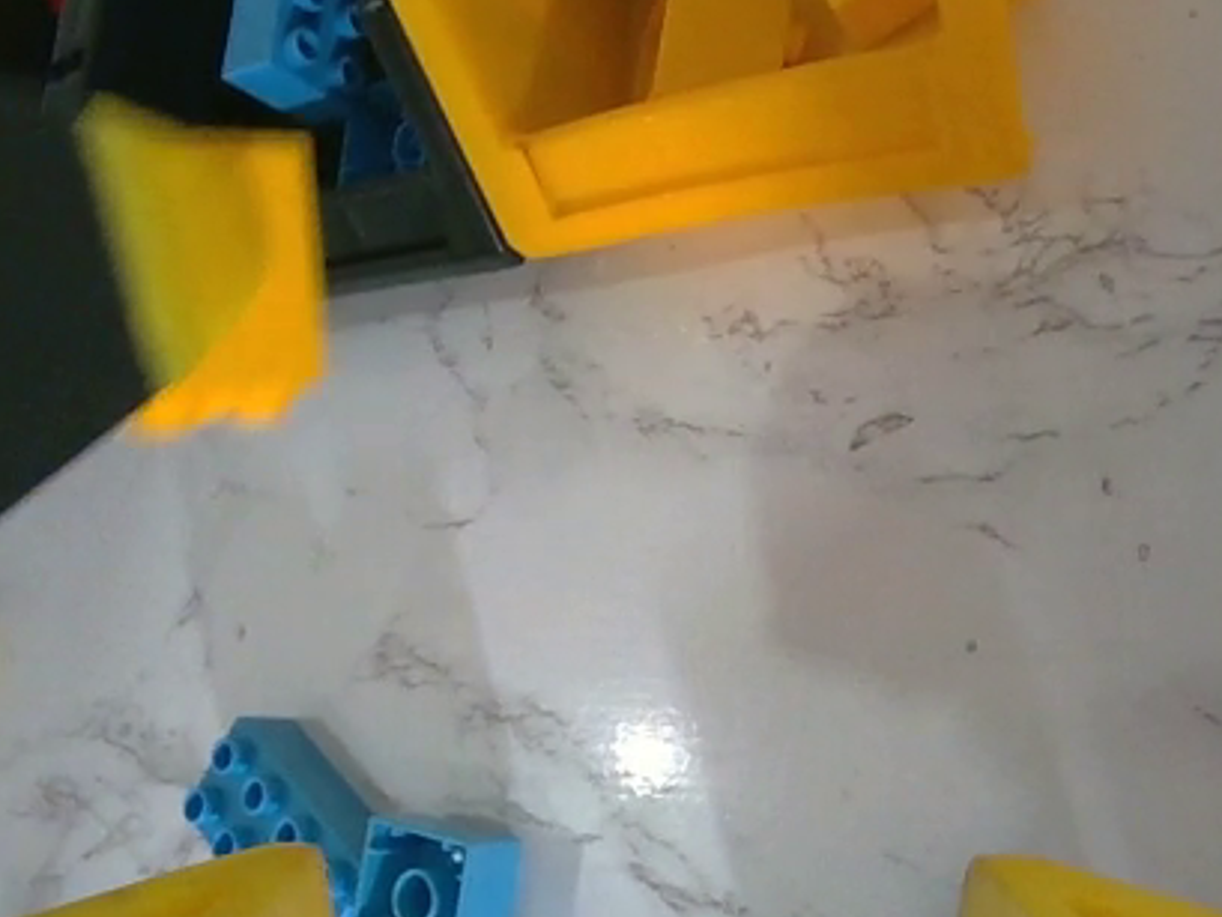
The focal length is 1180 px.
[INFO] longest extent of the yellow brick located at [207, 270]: 3.9 cm.
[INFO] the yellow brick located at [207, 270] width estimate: 2.7 cm.
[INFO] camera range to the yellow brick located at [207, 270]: 15.6 cm.
